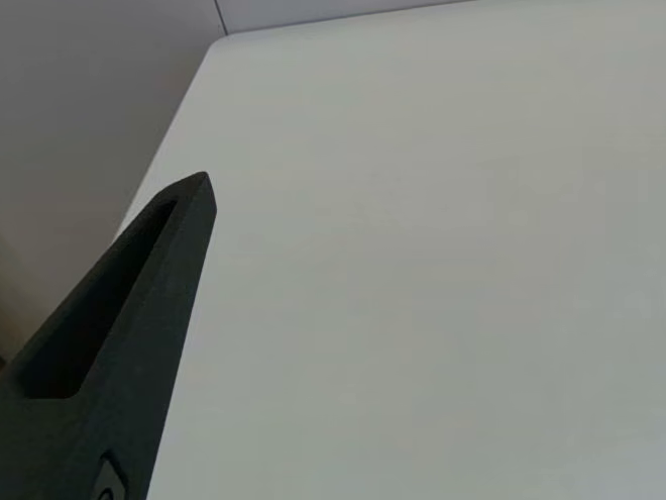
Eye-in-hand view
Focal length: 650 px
Question: What's the spatial distance between the surface at <507, 217> and the surface at <51, 467> (cm)?
Answer: 38.4 cm

Question: How far off is the surface at <495, 332> from whoever took this picture (cm)?
Answer: 35.8 cm

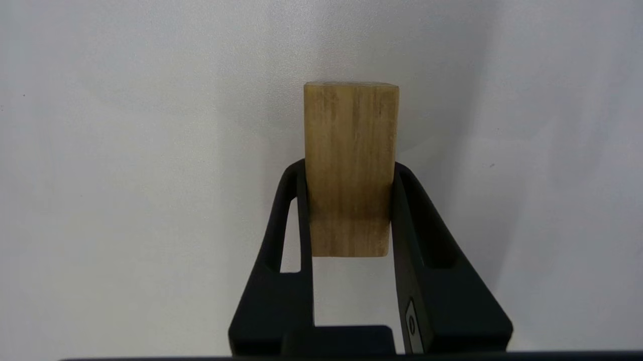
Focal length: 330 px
Question: What's the spatial distance between the surface at <224, 292> and the surface at <599, 103> (cm)?
Answer: 18.2 cm

Question: How far off is the surface at <457, 45> from whoever took this picture (cm)?
Answer: 11.8 cm

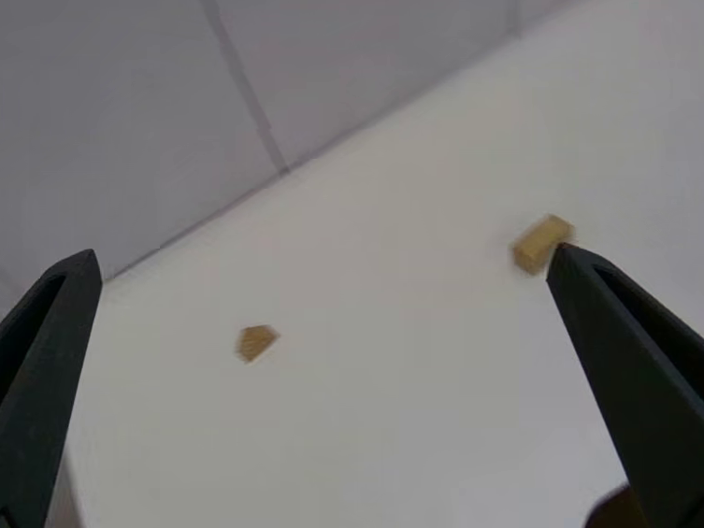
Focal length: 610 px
Question: What's the spatial distance between the surface at <573, 4> and the surface at <478, 14> (cm)?
Answer: 16.6 cm

Question: How far off is the surface at <573, 4> from whoever took this picture (cm)?
Answer: 95.0 cm

